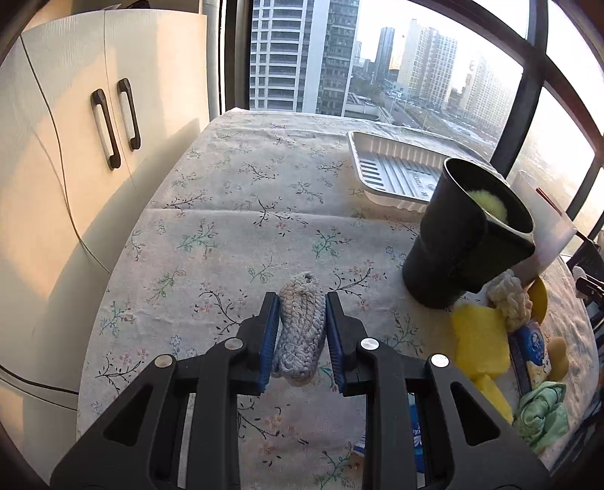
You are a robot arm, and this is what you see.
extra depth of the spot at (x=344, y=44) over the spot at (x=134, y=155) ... 26.9 cm
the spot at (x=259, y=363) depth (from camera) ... 7.2 cm
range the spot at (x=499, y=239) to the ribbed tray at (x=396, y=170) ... 28.5 cm
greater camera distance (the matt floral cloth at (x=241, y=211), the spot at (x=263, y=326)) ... the matt floral cloth at (x=241, y=211)
